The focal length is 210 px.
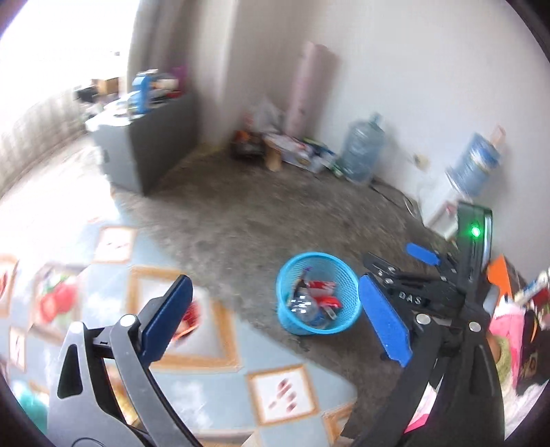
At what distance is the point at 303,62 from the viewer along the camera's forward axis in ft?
3.44

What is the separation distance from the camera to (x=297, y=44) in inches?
43.83

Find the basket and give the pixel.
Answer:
(318, 295)

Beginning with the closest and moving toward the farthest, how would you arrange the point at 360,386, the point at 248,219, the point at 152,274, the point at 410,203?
1. the point at 152,274
2. the point at 360,386
3. the point at 248,219
4. the point at 410,203

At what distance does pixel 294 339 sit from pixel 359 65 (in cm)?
155.5

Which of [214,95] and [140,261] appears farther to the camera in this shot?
[214,95]

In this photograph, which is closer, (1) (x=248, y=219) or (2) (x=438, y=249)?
(1) (x=248, y=219)

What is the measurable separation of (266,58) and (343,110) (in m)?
0.65

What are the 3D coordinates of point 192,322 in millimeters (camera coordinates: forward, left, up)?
(199, 91, -113)

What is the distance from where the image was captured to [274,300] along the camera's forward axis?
0.71m

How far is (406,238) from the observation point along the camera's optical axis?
1.06 m

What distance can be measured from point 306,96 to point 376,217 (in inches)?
34.90

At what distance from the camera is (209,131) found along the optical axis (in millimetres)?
1236

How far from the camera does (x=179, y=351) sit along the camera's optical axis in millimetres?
172

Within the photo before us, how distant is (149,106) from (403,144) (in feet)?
5.06

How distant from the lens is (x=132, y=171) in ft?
2.67

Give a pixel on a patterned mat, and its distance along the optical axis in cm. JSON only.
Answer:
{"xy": [206, 378], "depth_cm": 15.9}

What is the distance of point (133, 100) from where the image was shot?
25.41 inches

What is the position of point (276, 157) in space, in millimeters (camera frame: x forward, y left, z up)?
(1253, -3, 374)
